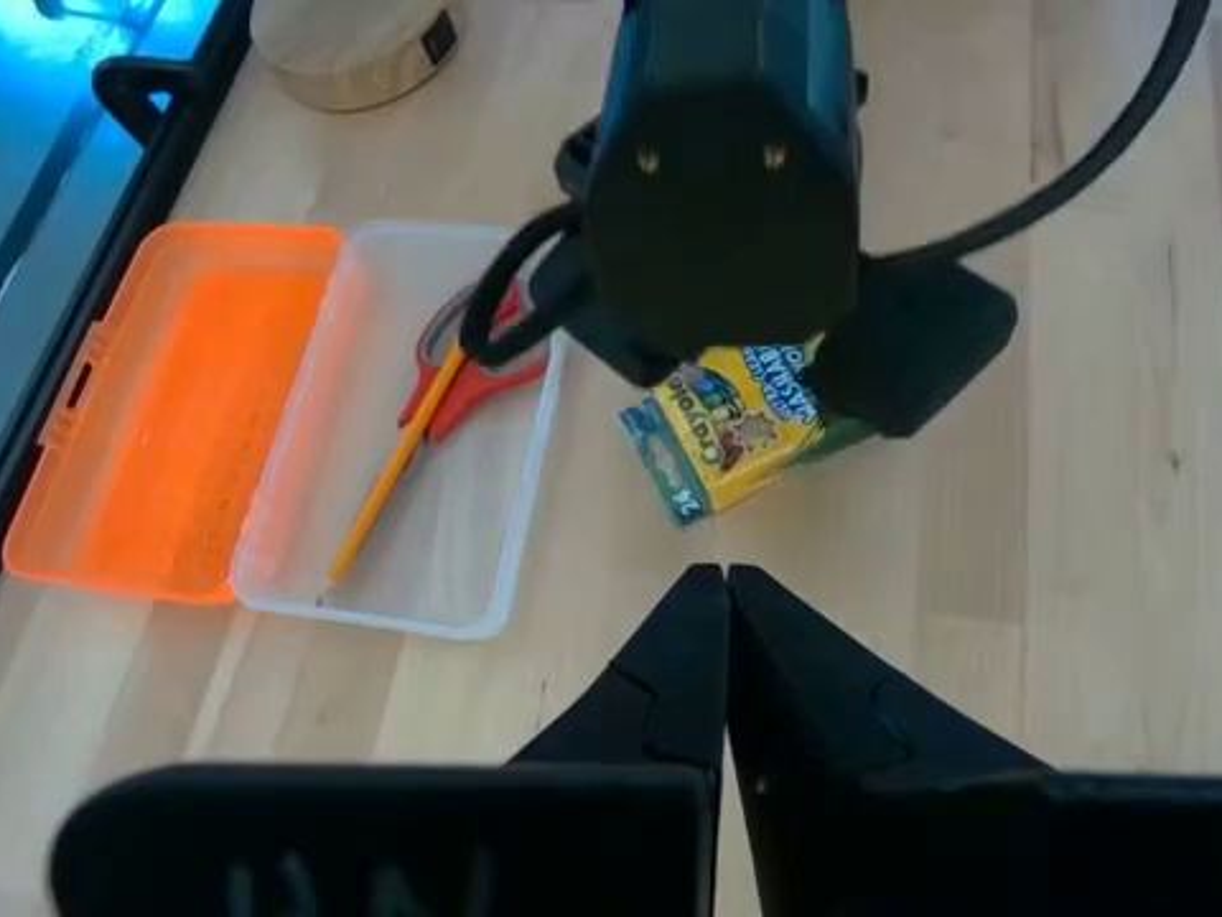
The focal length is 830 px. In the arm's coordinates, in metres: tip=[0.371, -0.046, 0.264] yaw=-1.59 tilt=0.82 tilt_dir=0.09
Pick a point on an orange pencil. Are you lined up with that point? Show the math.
Orange pencil: pixel (385, 482)
Where the gripper would land if it went straight down: (749, 793)
Error right in the image: about -0.174 m
Error up in the image: about 0.146 m
Image right, in the arm's axes = (cos(yaw), sin(yaw)) = (cos(-1.59), sin(-1.59)) = (-0.019, -1.000)
Image up, in the arm's axes = (-sin(yaw), cos(yaw)) = (1.000, -0.019)
Move = error right * image right + error up * image up = -0.174 * (-0.019, -1.000) + 0.146 * (1.000, -0.019) = (0.149, 0.171) m
New position = tip + move = (0.371, -0.046) + (0.149, 0.171) = (0.520, 0.125) m
Length of the move = sqrt(0.149^2 + 0.171^2) = 0.227 m
Lined up (within 0.02 m)? 0.227 >= 0.02, so no
